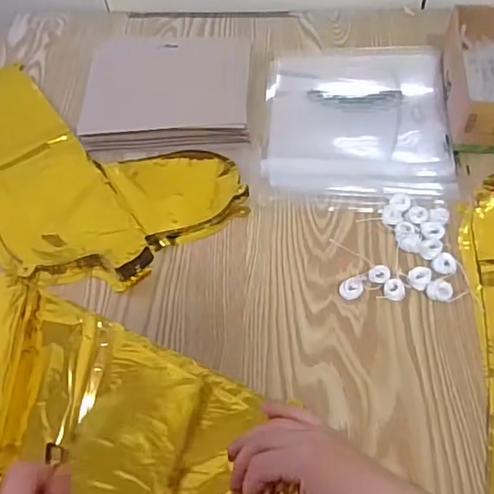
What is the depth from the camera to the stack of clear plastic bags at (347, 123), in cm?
64.7
